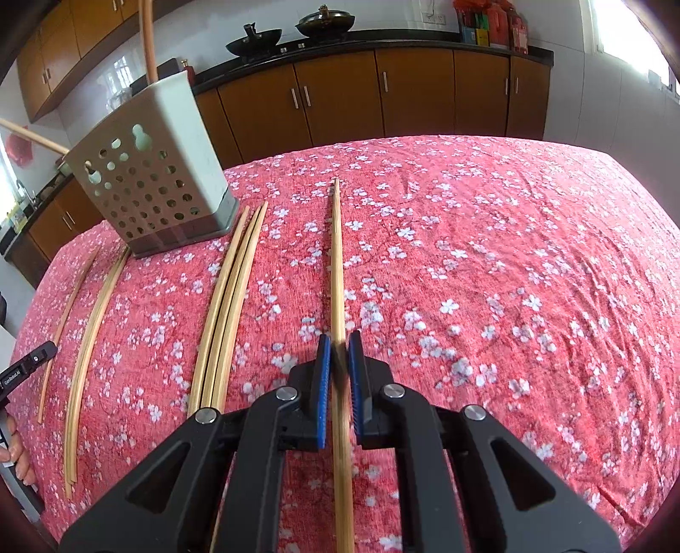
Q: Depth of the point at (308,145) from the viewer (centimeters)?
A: around 122.6 cm
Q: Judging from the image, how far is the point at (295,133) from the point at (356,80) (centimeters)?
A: around 40.8 cm
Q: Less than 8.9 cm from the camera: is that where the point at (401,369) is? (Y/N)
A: N
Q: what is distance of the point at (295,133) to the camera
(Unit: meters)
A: around 1.166 m
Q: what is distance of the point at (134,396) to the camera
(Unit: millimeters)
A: around 121 mm
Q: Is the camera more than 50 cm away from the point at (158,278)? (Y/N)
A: N
